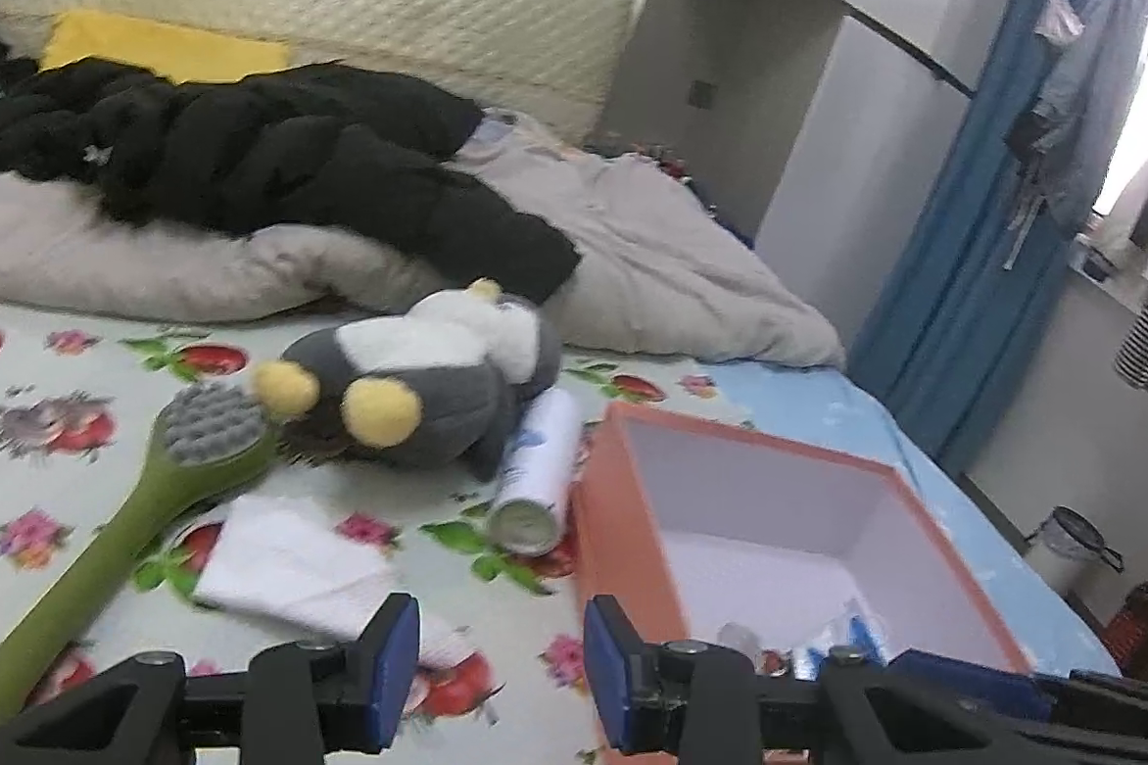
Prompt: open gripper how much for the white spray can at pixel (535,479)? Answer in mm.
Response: roughly 60 millimeters

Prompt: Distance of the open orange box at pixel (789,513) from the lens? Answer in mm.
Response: roughly 660 millimeters

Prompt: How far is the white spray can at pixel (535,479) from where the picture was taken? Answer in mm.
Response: roughly 584 millimeters

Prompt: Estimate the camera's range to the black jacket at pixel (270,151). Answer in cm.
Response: roughly 76.8 centimeters

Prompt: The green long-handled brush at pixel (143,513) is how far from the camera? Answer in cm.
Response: roughly 46.2 centimeters

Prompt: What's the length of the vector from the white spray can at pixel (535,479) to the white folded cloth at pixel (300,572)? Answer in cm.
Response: roughly 20.5 centimeters

